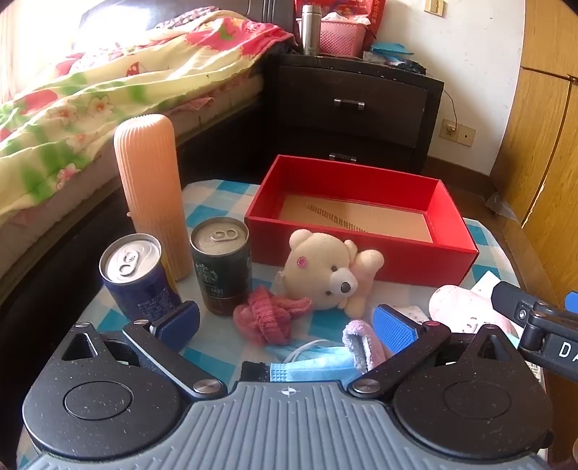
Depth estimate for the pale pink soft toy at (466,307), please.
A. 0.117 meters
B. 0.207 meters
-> B
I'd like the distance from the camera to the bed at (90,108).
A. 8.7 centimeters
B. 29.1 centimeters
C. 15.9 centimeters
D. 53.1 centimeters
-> B
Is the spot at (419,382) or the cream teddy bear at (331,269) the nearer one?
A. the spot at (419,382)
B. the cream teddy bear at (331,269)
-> A
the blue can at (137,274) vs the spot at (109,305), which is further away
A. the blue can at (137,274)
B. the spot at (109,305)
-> B
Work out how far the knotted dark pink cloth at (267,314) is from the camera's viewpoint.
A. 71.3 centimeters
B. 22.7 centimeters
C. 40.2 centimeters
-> B
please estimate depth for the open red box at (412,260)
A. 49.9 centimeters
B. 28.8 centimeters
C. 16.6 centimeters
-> B
